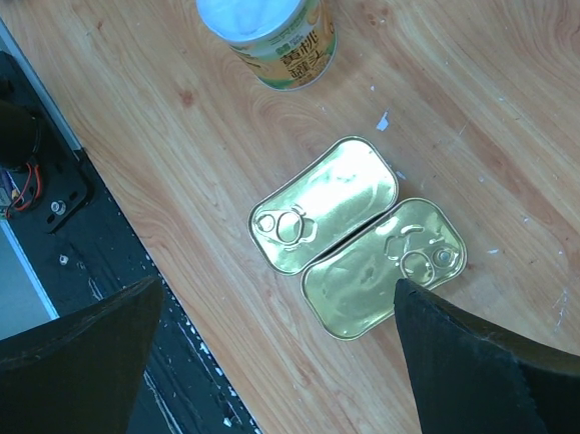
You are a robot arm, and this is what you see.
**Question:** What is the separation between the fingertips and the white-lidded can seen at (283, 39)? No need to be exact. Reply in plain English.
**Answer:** I estimate 17 centimeters.

